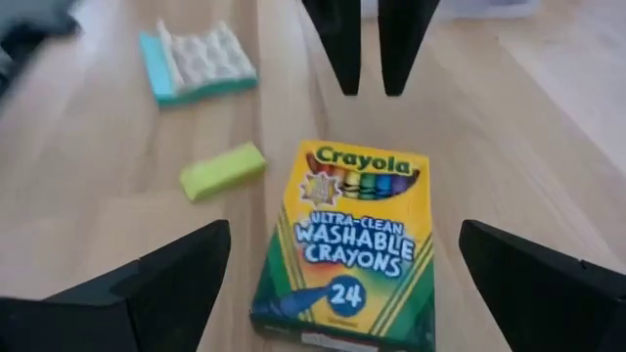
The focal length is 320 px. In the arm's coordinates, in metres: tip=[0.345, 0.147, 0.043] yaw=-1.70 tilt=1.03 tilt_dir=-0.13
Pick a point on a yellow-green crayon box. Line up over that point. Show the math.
Yellow-green crayon box: at (344, 296)
Spot straight below the gripper: (339, 265)
Error right in the picture ≈ 0.002 m
Error up in the picture ≈ -0.012 m
Picture right, in the arm's axes = (cos(yaw), sin(yaw)) = (cos(-1.70), sin(-1.70)) = (-0.129, -0.992)
Picture up, in the arm's axes = (-sin(yaw), cos(yaw)) = (0.992, -0.129)
Move = error right × picture right + error up × picture up = 0.002 × (-0.129, -0.992) + (-0.012) × (0.992, -0.129) = (-0.012, 0.000) m
New position = tip + move = (0.345, 0.147) + (-0.012, 0.000) = (0.333, 0.147) m
Length of the move = √((-0.012)² + 0.000²) = 0.012 m
Lined up before the move (within 0.02 m)? 0.012 < 0.02, so yes
